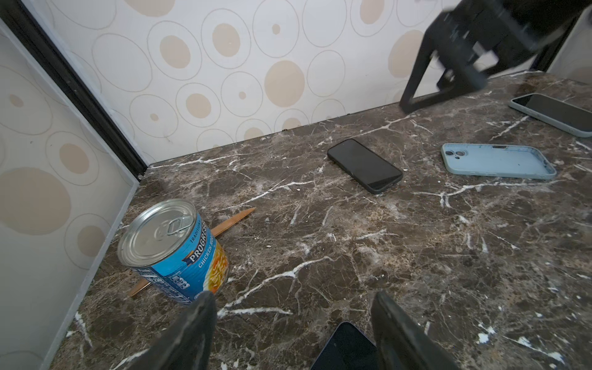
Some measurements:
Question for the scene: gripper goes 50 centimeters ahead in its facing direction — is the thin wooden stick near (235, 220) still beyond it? nope
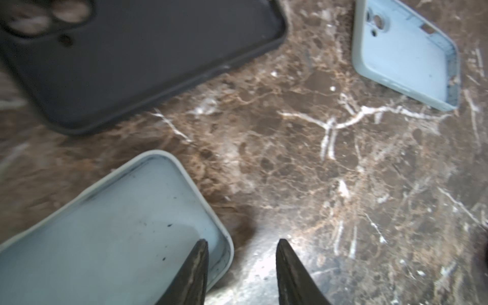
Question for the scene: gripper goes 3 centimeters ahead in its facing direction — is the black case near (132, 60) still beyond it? yep
